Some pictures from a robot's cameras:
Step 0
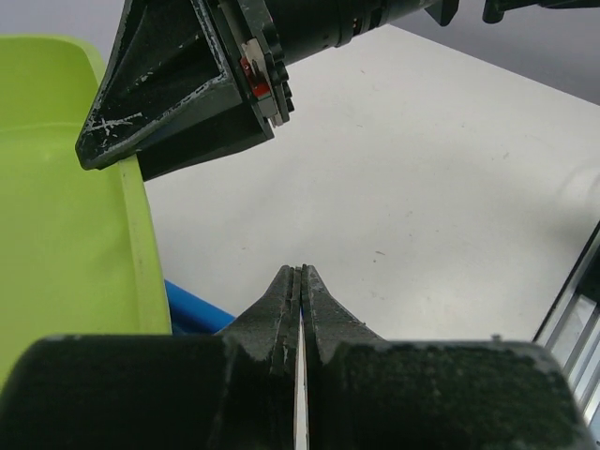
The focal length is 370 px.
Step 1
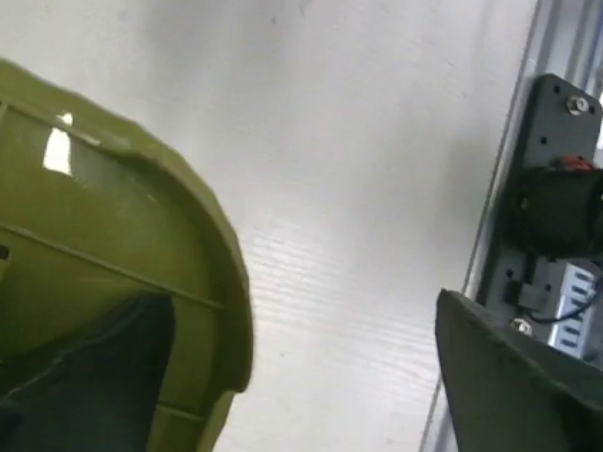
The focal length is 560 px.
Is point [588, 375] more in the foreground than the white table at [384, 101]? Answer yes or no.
Yes
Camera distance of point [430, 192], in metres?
0.366 m
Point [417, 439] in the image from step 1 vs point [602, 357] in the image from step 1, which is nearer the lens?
Point [417, 439] in the image from step 1
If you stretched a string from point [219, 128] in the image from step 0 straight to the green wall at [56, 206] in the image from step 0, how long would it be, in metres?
0.141 m
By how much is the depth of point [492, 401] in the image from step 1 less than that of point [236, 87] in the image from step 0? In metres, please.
0.058 m
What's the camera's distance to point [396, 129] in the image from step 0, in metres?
0.683 m
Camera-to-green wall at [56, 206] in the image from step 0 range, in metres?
0.252 m
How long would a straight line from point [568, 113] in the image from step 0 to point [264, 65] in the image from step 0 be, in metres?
0.731 m
